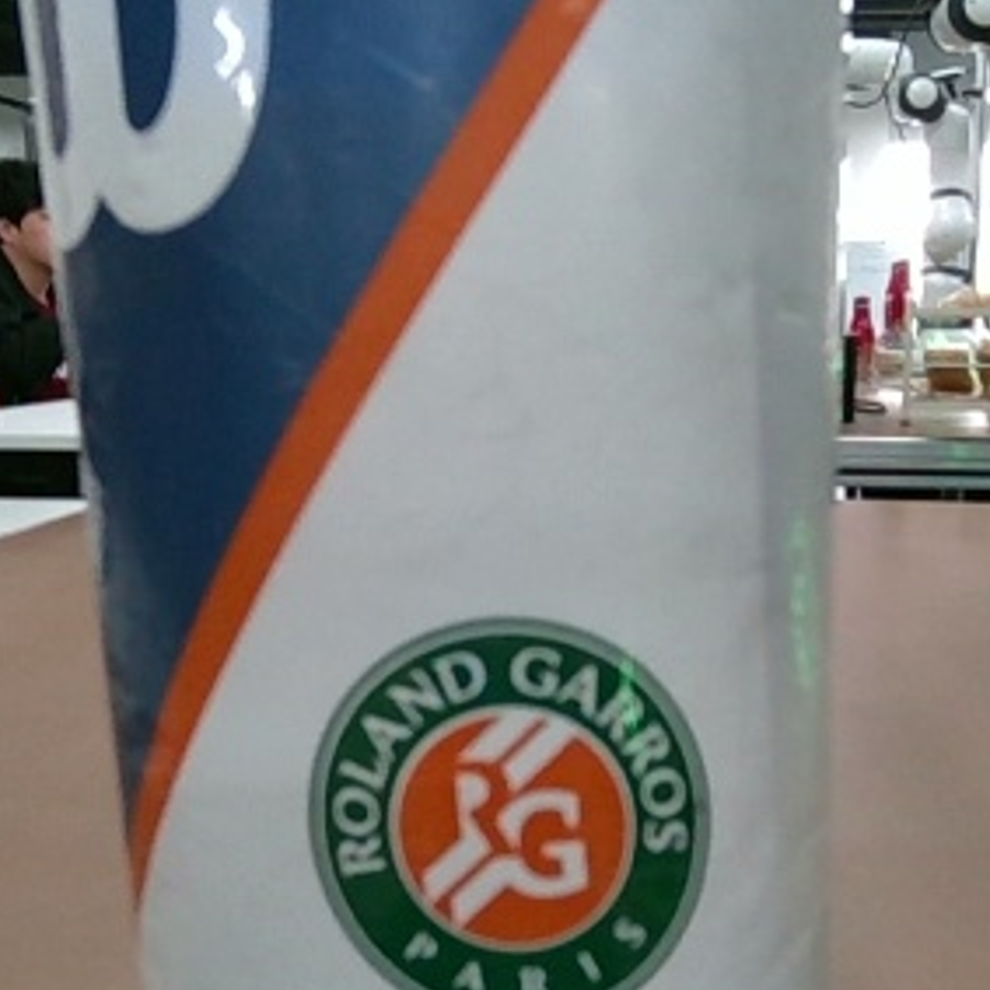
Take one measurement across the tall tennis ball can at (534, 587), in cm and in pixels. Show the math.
True size ≈ 6.1 cm
Edge pixels: (99, 587), (827, 587)
Apparent size = 827 - 99 = 728 px
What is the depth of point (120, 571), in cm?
11.0
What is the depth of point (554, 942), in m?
0.108
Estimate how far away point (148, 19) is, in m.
0.095
